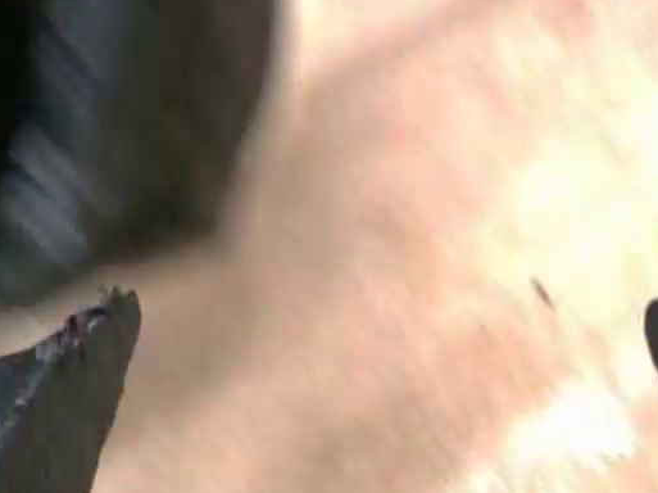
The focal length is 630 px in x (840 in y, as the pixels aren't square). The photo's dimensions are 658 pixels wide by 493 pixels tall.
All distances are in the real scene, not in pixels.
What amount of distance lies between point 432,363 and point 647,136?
236 mm

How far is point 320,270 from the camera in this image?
49.1 cm

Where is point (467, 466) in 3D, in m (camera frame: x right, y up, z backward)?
(0.089, -0.107, -0.392)

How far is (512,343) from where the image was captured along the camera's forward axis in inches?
16.97

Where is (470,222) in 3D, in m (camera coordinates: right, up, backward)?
(0.111, 0.013, -0.490)

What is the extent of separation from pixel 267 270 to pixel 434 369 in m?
0.149

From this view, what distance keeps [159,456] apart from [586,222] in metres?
0.340

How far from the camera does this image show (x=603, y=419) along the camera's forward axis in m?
0.393

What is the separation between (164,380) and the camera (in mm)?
462

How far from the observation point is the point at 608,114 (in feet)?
1.713

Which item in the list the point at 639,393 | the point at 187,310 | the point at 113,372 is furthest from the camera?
the point at 187,310

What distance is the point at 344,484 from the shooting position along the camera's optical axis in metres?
0.400

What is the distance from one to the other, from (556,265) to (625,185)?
8.2 centimetres

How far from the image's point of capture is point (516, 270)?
0.461 meters

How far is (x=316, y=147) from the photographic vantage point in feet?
1.835

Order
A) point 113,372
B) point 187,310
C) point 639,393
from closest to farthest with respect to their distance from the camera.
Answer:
point 113,372
point 639,393
point 187,310

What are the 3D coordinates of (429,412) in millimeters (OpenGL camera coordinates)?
(68, -85, -415)

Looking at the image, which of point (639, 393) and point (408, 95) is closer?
point (639, 393)

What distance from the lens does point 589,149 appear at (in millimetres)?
507

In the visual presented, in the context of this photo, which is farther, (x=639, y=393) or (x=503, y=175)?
(x=503, y=175)

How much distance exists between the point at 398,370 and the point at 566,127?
22.2cm

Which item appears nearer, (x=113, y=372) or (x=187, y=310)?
(x=113, y=372)

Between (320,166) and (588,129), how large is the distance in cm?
22.5
